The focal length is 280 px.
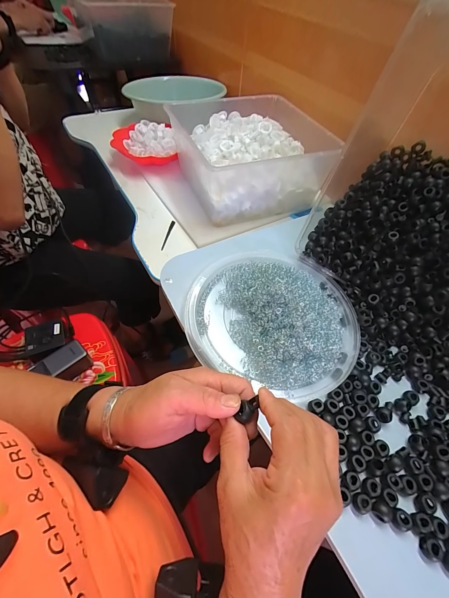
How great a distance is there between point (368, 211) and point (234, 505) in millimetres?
416

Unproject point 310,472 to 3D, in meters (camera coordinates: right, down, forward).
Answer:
(0.057, 0.114, 0.182)

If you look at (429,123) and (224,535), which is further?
(429,123)

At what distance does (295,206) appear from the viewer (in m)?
0.62

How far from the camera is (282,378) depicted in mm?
333

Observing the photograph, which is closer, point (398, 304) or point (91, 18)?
point (398, 304)

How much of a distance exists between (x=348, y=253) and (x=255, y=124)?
0.40 m

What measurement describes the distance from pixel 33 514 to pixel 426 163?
0.58 m

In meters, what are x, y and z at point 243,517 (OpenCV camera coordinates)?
(0.013, 0.143, 0.181)

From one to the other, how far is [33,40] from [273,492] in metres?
1.84

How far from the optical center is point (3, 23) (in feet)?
4.05

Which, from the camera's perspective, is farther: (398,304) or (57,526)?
(398,304)

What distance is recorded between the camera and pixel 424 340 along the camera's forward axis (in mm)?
375

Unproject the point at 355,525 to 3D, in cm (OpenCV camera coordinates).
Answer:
(12.7, 21.9, 26.7)

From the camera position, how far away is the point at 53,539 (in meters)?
0.17

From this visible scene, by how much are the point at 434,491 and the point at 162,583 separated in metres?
0.27

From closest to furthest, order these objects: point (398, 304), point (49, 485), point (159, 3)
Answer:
point (49, 485) < point (398, 304) < point (159, 3)

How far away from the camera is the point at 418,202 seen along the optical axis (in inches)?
15.60

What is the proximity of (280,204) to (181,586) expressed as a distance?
1.975ft

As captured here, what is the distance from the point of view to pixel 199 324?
0.37 metres

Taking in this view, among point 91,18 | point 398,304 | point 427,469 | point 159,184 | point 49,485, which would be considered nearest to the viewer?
point 49,485

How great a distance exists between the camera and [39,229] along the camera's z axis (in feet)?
2.24

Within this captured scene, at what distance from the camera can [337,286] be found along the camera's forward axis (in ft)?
1.41
